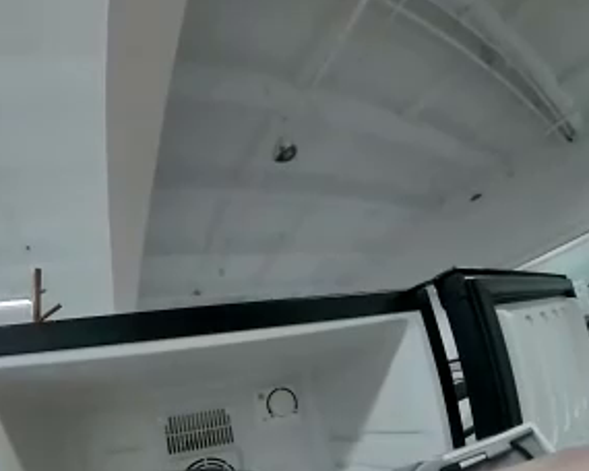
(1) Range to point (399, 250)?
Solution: 589.8 cm
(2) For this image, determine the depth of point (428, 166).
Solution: 426.5 cm
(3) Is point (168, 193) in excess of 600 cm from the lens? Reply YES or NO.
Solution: NO
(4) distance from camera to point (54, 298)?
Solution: 376.4 cm
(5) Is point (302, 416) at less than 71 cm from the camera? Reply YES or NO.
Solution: YES
